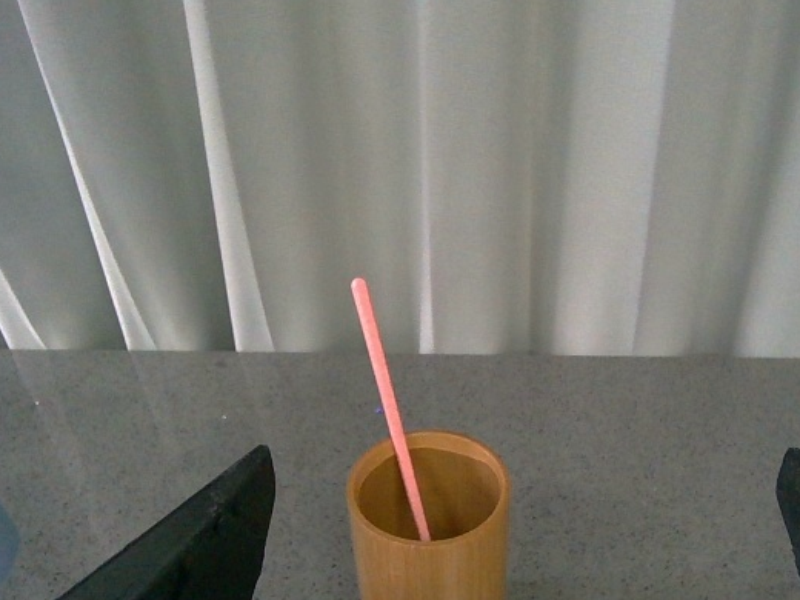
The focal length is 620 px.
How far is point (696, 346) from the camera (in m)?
0.66
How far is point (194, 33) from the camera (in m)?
0.48
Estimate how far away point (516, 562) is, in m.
0.42
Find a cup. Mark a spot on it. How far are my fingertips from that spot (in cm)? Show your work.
Where the fingertips would meet: at (511, 463), depth: about 10.0 cm
Cup: at (430, 594), depth: about 29.0 cm
Forward = object depth - fingertip depth = 29.0 - 10.0 = 19.0 cm
Right of the fingertips: about -2.4 cm
Down from the fingertips: about 10.5 cm
Straight-line distance = sqrt(forward^2 + right^2 + down^2) = sqrt(19.0^2 + (-2.4)^2 + 10.5^2) = 21.8 cm
